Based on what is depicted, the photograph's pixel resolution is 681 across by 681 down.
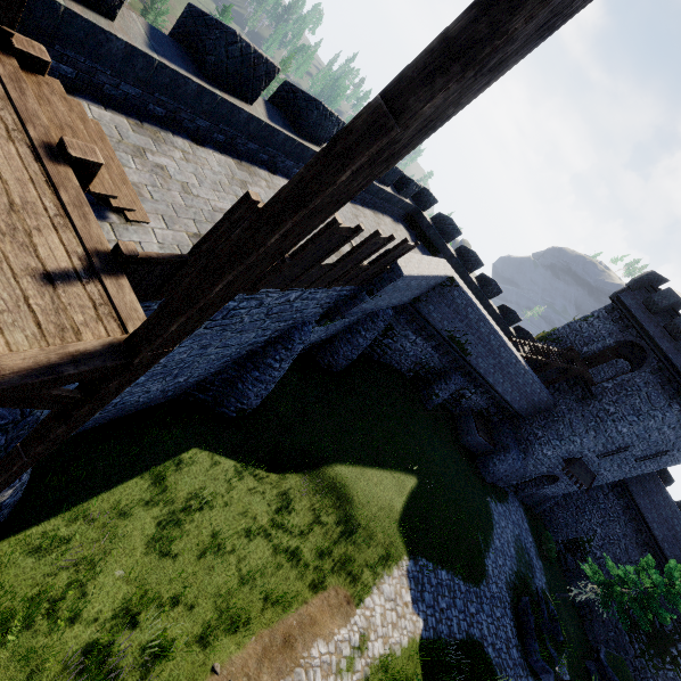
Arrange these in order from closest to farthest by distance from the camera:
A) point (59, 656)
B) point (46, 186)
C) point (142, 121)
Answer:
1. point (46, 186)
2. point (142, 121)
3. point (59, 656)

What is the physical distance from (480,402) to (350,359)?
12.9 metres

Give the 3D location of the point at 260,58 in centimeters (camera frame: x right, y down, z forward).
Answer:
(-153, -539, 703)

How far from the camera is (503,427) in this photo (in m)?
29.2

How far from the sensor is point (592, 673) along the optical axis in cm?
2484

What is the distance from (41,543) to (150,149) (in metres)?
8.88

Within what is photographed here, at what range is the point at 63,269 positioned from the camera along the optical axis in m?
3.42

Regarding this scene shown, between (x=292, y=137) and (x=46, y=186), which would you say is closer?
(x=46, y=186)

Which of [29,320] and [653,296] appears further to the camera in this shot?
[653,296]

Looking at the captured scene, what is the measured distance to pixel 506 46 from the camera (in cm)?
182

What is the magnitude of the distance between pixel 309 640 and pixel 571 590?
106 ft

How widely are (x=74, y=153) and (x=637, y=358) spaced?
3369 centimetres

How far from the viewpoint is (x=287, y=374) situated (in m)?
19.0

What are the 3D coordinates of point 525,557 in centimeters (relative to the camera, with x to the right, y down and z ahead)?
(1356, 1588, 2648)

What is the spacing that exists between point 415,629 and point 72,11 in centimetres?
1887

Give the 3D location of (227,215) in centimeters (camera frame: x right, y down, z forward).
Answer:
(-131, -145, 425)

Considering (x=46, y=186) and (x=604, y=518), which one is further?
(x=604, y=518)

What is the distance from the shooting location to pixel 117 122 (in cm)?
599

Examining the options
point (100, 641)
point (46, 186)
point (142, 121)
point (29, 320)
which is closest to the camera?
point (29, 320)

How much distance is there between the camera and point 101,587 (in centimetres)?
851

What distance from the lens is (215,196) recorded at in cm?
718

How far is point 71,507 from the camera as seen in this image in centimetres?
925

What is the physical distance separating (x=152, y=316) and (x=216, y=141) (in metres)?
6.40
